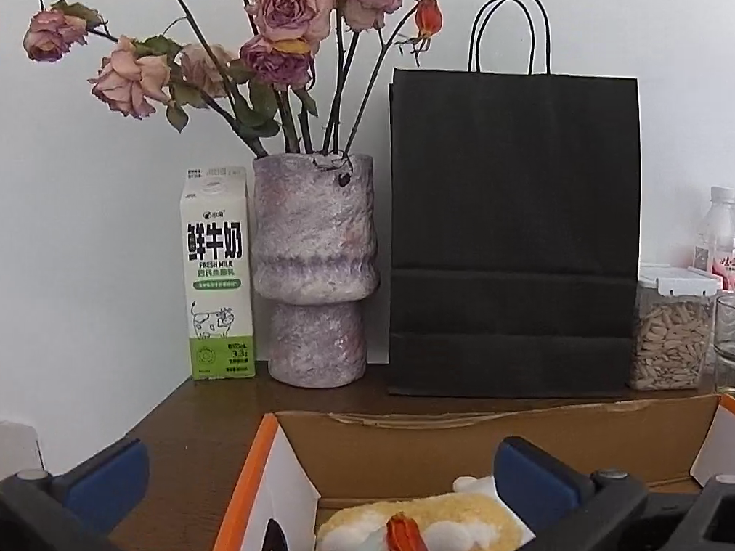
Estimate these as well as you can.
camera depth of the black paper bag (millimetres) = 487
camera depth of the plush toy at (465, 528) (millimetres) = 207
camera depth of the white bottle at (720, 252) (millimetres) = 504
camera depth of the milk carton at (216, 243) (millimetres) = 563
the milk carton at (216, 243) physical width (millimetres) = 71
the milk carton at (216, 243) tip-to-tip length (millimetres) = 231
